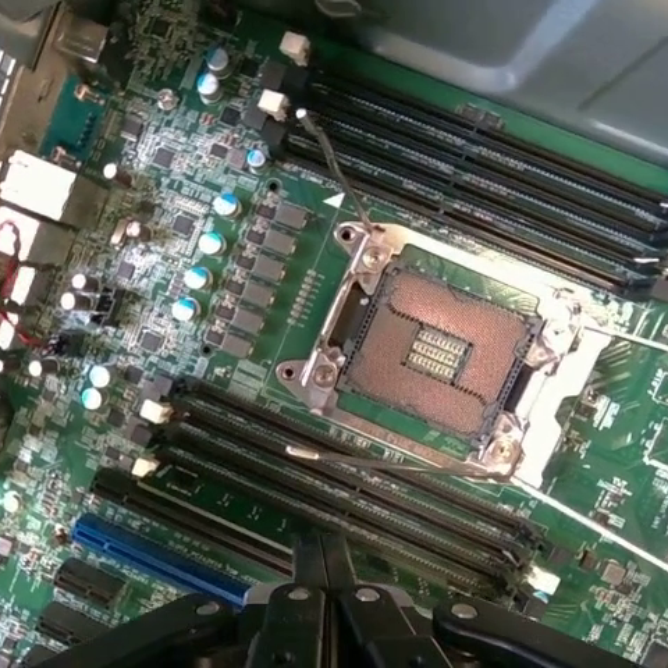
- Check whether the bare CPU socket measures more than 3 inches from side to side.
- nope
